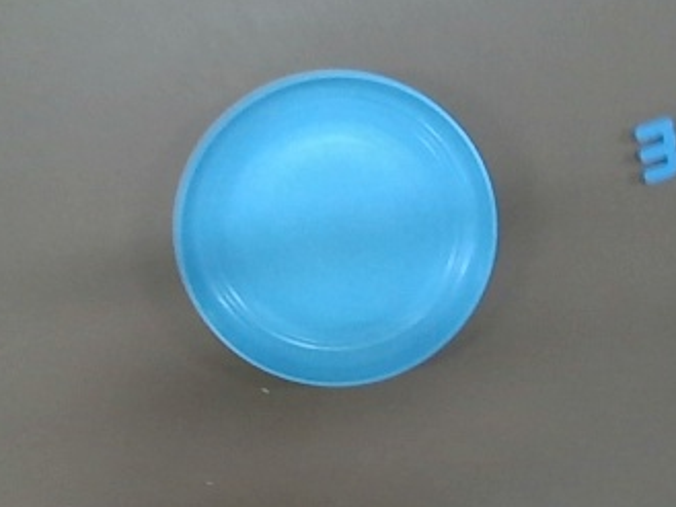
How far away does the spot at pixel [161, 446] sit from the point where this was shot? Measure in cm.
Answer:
about 53.8 cm
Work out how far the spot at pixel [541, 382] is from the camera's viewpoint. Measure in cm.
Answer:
about 54.6 cm
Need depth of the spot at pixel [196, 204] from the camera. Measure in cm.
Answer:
about 48.9 cm
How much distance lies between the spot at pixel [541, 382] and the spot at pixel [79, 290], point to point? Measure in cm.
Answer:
about 31.6 cm
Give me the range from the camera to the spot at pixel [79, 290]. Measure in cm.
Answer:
about 51.2 cm
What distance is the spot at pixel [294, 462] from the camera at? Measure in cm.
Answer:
about 54.6 cm
